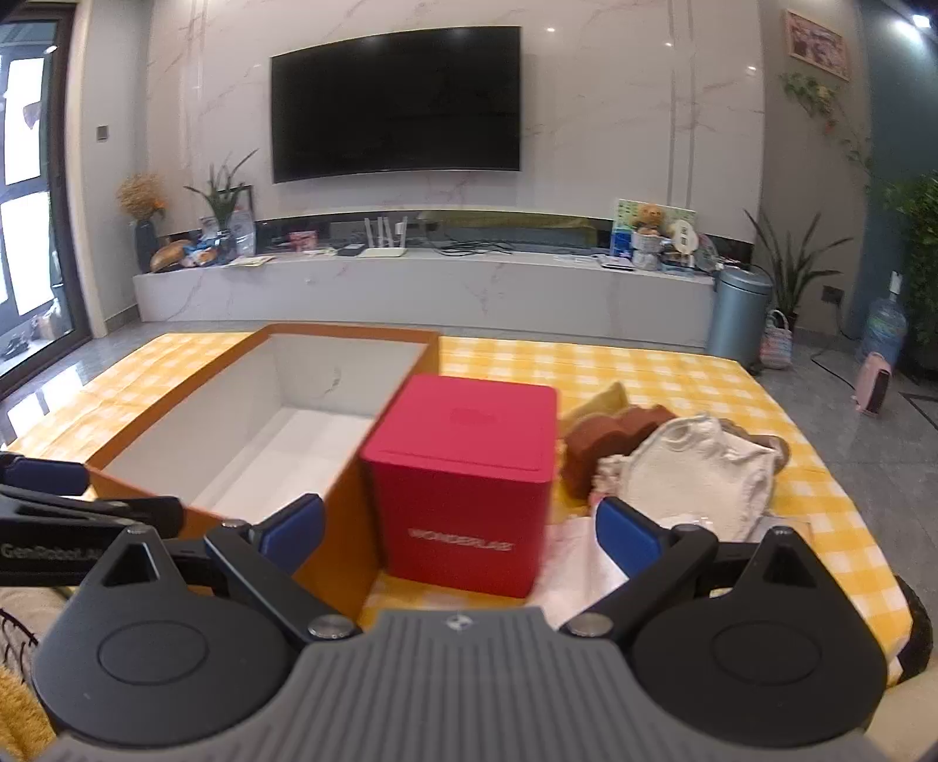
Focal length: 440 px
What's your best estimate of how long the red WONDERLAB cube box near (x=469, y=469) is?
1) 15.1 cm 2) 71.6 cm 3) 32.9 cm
1
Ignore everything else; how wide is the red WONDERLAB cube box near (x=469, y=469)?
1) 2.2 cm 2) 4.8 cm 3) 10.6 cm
3
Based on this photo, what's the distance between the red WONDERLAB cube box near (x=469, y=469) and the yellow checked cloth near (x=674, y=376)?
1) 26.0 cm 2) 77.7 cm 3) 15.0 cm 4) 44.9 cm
4
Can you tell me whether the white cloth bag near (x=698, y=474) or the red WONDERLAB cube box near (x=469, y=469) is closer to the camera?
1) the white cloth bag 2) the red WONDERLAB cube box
2
